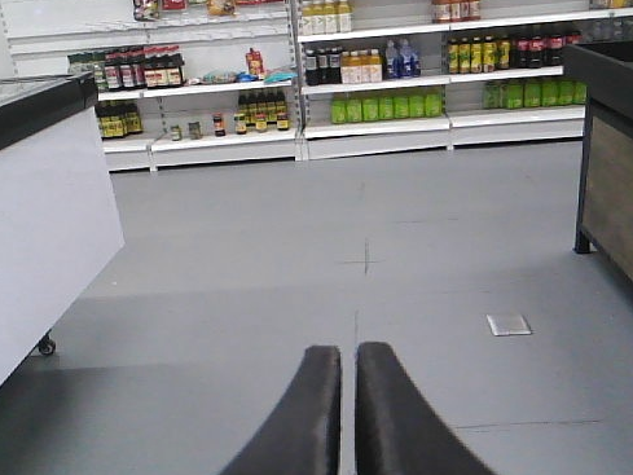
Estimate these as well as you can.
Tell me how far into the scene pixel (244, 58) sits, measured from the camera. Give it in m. 4.116 m
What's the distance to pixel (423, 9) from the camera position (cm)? 394.4 cm
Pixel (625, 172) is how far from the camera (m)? 1.839 m
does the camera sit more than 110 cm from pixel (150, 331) Yes
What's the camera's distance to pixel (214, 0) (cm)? 395.1 cm
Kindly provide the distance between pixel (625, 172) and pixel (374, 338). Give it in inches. 34.8 in
